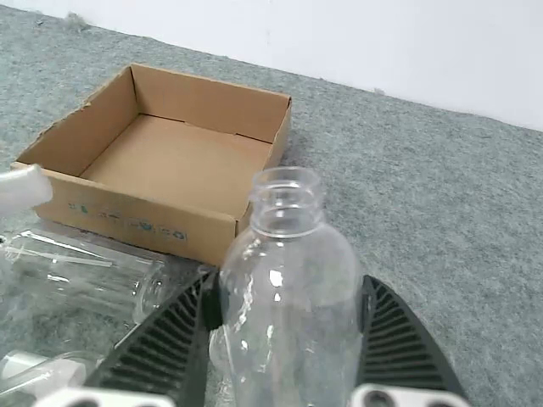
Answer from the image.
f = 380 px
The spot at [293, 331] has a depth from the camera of 0.120m.
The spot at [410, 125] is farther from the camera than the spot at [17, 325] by 0.150m.
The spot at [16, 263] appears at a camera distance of 0.258m.
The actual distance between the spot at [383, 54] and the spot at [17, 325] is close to 0.415m.
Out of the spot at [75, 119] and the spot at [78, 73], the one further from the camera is the spot at [78, 73].
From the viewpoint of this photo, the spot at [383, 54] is 0.428m away.
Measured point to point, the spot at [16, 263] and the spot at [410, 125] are 0.351m apart.
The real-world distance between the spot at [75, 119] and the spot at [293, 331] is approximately 0.255m.
